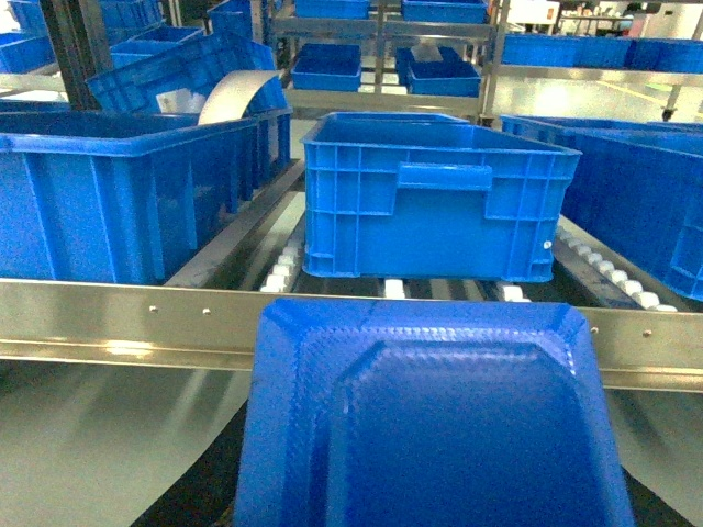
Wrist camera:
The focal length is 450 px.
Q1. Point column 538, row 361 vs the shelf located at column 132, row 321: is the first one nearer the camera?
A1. Yes.

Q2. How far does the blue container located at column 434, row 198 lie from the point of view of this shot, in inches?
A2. 19.2 in.

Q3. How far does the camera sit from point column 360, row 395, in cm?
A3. 6.9 cm.

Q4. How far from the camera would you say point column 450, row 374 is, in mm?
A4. 72 mm.

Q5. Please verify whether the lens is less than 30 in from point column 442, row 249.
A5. Yes.

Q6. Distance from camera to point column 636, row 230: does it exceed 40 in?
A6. No.

